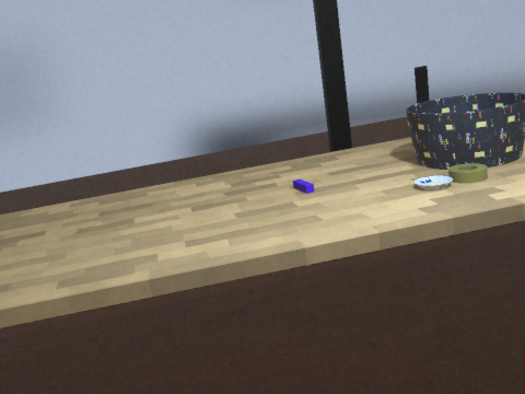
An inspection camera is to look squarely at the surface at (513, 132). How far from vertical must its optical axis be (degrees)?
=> 82°
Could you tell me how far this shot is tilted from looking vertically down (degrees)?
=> 75°
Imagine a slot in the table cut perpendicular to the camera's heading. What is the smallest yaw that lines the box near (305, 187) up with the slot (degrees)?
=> 68°
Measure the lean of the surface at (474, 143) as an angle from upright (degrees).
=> 9°
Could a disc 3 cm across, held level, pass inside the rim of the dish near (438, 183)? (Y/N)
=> Y
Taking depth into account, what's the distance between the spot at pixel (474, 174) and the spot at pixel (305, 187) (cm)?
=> 29 cm
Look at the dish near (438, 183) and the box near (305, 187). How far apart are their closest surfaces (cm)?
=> 18 cm
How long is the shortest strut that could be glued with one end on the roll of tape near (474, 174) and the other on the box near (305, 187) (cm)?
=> 24 cm
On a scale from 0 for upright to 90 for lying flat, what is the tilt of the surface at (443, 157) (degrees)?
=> 10°
